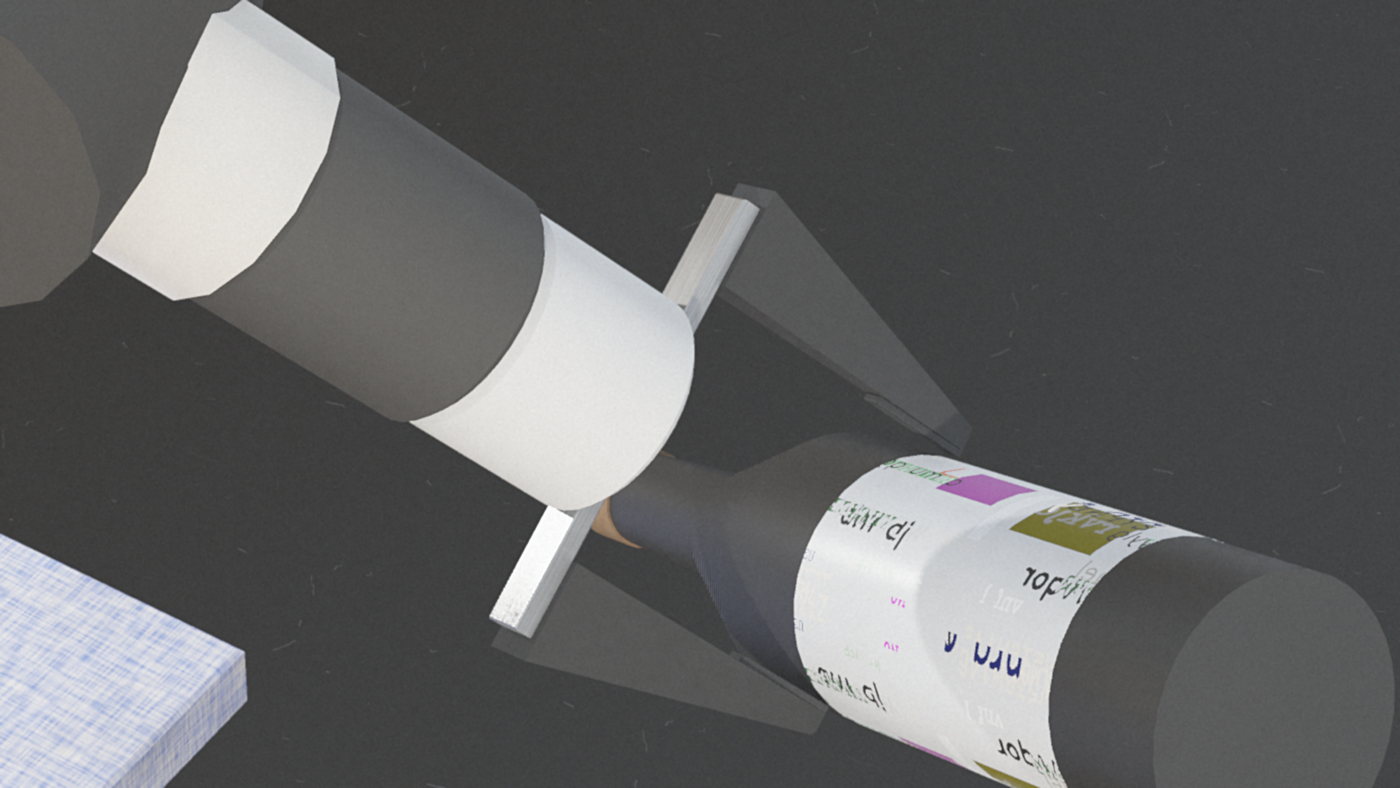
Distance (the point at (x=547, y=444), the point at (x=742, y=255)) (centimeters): 7.9
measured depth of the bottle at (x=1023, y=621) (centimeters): 94.0
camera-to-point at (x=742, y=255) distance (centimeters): 98.1
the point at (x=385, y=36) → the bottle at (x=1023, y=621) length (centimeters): 210.3
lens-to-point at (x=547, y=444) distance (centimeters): 94.2
